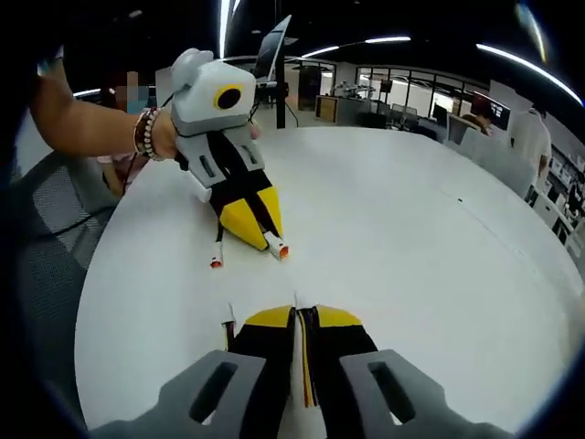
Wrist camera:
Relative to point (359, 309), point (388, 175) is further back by 192 millimeters.
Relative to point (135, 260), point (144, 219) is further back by 53 millimeters.
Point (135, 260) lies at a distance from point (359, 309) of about 225 millimeters.
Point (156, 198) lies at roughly 245 millimeters from the camera.
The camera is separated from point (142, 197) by 250 millimeters.
